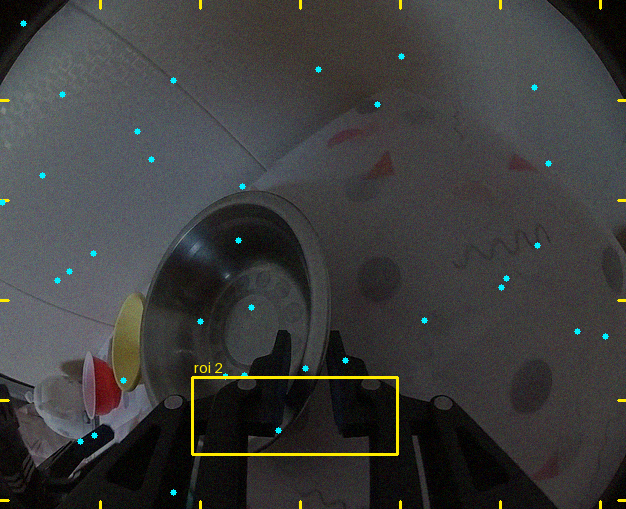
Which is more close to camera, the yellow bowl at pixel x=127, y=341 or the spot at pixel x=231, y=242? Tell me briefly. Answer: The spot at pixel x=231, y=242, by the look of it.
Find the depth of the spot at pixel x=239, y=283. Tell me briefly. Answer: Roughly 189 mm.
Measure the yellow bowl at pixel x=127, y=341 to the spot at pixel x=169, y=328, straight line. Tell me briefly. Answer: Roughly 140 mm.
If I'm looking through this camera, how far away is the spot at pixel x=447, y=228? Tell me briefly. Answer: Close to 136 mm.
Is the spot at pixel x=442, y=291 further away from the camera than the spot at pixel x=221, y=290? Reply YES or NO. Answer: NO
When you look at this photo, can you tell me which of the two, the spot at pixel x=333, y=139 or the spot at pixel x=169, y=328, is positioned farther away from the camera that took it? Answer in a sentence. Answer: The farther one is the spot at pixel x=333, y=139.
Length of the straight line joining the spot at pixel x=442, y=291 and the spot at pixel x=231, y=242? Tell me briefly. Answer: Looks like 152 mm.
